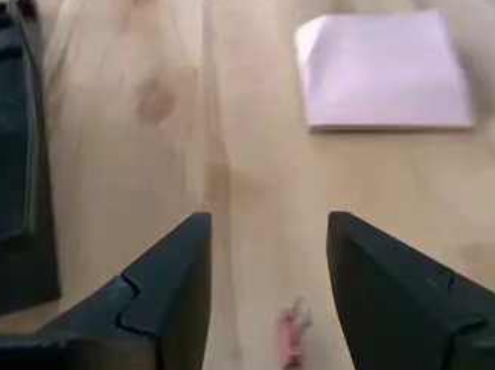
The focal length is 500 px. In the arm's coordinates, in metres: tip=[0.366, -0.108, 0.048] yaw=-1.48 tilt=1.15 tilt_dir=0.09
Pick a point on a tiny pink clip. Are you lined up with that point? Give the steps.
Tiny pink clip: at (288, 334)
Going straight down, the gripper lands at: (268, 363)
Offset right in the image ≈ 0.007 m
Offset up in the image ≈ 0.009 m
Image right, in the arm's axes = (cos(yaw), sin(yaw)) = (cos(-1.48), sin(-1.48)) = (0.091, -0.996)
Image up, in the arm's axes = (-sin(yaw), cos(yaw)) = (0.996, 0.091)
Move = offset right * image right + offset up * image up = 0.007 * (0.091, -0.996) + 0.009 * (0.996, 0.091) = (0.010, -0.006) m
Goal = tip + move = (0.366, -0.108) + (0.010, -0.006) = (0.376, -0.114) m
Length of the move = sqrt(0.010^2 + (-0.006)^2) = 0.012 m
Lined up (within 0.02 m)? 0.012 < 0.02, so yes
